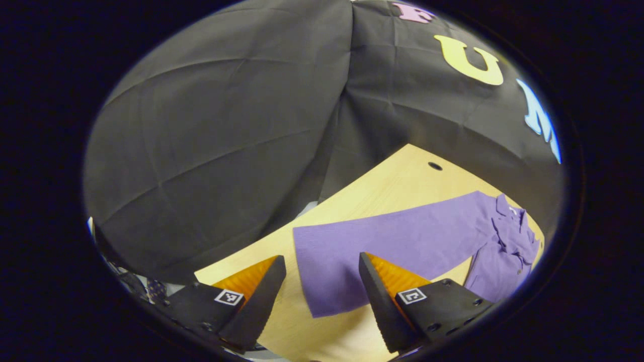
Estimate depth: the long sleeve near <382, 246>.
21.0 cm.

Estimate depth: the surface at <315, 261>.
18.6 cm.

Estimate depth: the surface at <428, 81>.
47.0 cm.

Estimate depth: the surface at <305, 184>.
88.1 cm.

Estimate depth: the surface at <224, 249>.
56.2 cm.

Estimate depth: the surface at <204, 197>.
44.2 cm.

